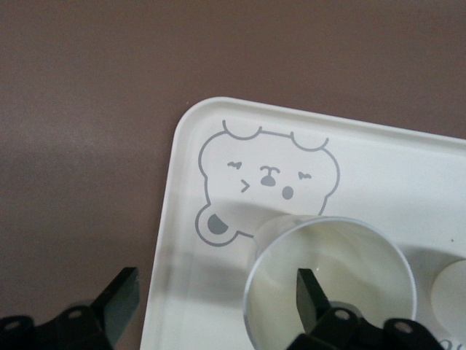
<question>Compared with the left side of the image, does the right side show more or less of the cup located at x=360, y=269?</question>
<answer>more</answer>
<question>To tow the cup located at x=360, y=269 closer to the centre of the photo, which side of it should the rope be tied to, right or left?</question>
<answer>left</answer>
